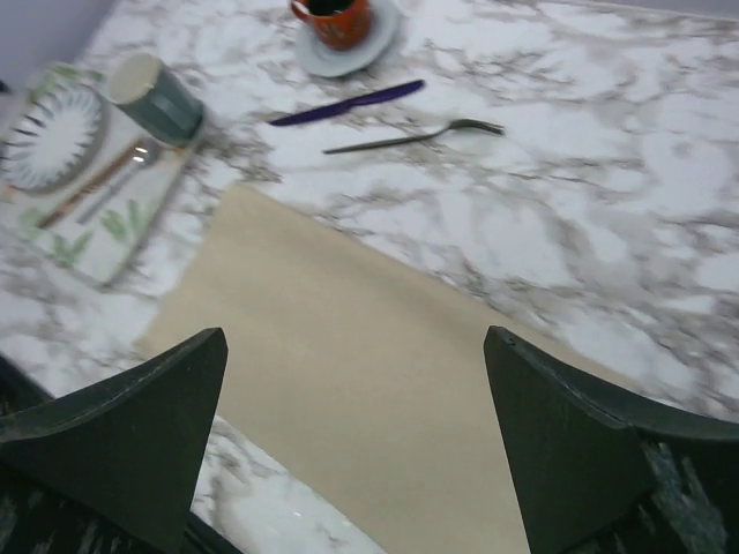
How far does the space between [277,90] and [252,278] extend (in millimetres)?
283

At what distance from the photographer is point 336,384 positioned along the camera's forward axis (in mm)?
472

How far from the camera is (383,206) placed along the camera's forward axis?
52.5 centimetres

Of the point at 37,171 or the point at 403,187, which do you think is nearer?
the point at 403,187

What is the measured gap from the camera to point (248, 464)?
0.475m

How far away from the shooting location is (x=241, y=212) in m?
0.590

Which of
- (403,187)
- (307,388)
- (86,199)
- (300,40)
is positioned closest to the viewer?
(307,388)

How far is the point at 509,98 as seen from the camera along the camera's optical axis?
518 millimetres

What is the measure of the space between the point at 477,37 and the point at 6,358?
0.781 meters

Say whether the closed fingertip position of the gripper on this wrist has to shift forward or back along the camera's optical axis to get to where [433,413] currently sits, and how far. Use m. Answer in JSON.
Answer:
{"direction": "forward", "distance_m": 0.284}

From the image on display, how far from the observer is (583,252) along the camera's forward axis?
1.433 ft

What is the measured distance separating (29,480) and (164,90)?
0.607m

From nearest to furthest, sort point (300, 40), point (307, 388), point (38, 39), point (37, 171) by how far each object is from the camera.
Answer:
point (307, 388) → point (300, 40) → point (37, 171) → point (38, 39)

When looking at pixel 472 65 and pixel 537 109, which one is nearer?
pixel 537 109

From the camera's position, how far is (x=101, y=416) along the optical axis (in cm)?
8.2

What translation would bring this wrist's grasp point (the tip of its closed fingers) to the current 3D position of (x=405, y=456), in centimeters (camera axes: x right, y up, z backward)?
(3.7, -14.8, -27.9)

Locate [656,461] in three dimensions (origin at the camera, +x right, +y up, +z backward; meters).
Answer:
(0.039, -0.025, -0.061)

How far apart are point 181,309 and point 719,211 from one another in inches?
23.20

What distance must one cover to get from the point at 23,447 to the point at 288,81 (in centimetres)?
65.7

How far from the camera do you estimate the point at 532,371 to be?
0.106m

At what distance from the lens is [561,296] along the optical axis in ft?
1.412

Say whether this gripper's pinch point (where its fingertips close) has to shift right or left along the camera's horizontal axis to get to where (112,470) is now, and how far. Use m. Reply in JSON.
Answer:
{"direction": "left", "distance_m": 0.043}

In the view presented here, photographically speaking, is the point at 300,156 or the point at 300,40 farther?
the point at 300,40

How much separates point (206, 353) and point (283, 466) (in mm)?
374

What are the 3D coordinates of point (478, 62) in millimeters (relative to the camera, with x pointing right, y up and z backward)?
(129, 263, -547)

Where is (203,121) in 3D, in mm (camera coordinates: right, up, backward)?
(-245, 229, -654)

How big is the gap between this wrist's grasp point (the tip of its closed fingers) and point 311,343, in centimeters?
35.7
